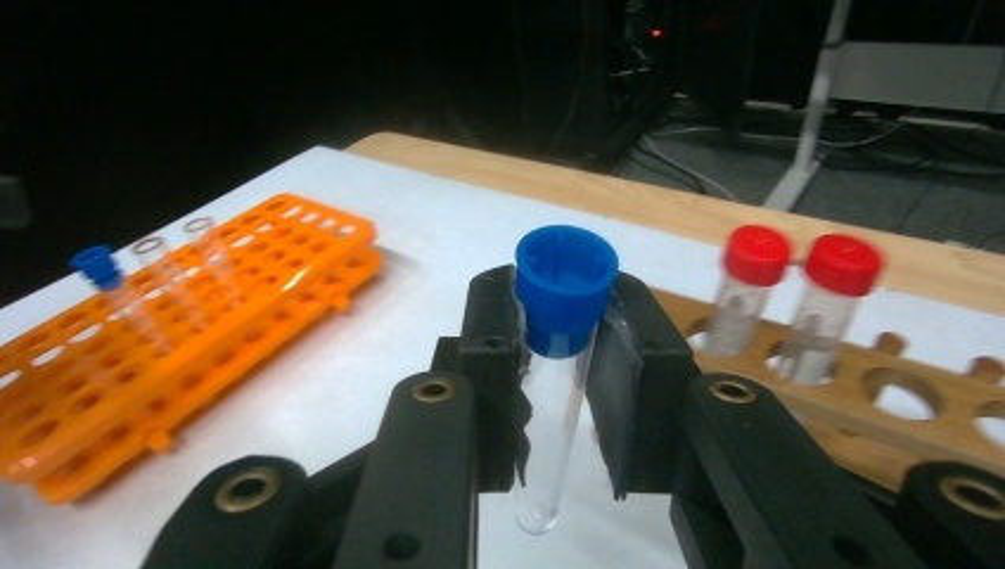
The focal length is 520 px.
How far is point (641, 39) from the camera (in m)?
1.86
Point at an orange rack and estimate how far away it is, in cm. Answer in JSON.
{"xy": [98, 394], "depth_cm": 28.0}
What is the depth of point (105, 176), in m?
0.93
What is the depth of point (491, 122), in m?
1.64
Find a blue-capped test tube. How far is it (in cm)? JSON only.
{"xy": [93, 261], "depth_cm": 25.3}
